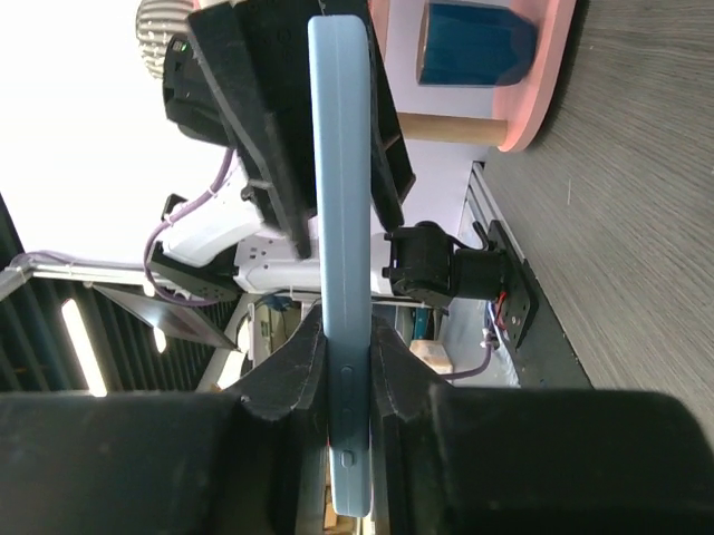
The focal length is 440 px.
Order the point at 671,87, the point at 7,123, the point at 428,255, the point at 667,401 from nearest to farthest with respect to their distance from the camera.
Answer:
1. the point at 667,401
2. the point at 671,87
3. the point at 428,255
4. the point at 7,123

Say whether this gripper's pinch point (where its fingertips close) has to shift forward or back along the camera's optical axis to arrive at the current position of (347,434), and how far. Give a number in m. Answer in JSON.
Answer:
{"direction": "back", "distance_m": 0.037}

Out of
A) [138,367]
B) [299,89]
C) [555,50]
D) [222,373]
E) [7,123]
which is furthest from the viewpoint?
[222,373]

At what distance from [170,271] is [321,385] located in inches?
17.98

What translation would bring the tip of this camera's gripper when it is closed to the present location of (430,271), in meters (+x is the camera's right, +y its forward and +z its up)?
(0.084, 0.349, 0.013)

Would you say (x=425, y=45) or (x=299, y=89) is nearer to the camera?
(x=299, y=89)

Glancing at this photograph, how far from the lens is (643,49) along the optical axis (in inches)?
11.80

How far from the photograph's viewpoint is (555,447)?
32 millimetres

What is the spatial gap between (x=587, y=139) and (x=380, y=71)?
25.0cm

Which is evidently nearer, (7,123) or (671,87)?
(671,87)

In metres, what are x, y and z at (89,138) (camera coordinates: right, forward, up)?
(-0.483, 0.776, 0.230)

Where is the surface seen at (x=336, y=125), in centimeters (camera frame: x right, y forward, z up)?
(-0.5, 9.0, 2.9)

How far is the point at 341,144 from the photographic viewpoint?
0.300ft

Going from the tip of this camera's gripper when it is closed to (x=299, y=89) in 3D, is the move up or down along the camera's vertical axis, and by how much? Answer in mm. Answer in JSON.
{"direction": "up", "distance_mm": 103}

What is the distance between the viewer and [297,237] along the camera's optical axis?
0.16m

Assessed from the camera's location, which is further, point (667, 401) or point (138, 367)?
point (138, 367)

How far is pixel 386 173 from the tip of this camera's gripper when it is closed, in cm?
5.4

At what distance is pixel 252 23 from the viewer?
7.76 inches

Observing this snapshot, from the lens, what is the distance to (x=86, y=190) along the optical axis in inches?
32.79

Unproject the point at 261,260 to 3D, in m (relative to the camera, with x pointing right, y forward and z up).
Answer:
(-0.119, 0.534, 0.008)

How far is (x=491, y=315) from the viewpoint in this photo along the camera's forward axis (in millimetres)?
586

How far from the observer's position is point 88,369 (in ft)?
9.06

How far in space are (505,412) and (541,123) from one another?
0.51 metres

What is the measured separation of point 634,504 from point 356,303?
0.08 meters

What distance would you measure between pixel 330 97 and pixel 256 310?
2.466 ft

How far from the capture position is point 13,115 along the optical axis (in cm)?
76.0
